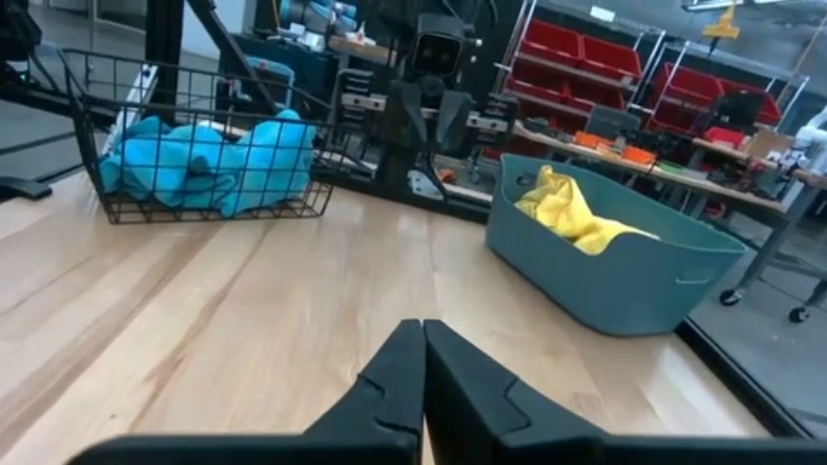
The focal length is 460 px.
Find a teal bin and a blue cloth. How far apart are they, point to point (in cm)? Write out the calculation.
Teal bin: at (629, 290), depth ≈ 44.8 cm
Blue cloth: at (180, 166), depth ≈ 46.3 cm
Gap across the image ≈ 46.2 cm
Depth gap = 46.3 - 44.8 = 1.5 cm
Total distance = sqrt(gap across the image^2 + depth gap^2) = sqrt(46.2^2 + 1.5^2) = 46.2 cm
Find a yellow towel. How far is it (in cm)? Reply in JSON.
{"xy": [553, 204], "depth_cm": 55.5}
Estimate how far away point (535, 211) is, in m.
0.551
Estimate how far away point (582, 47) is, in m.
3.753
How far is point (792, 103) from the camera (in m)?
4.088
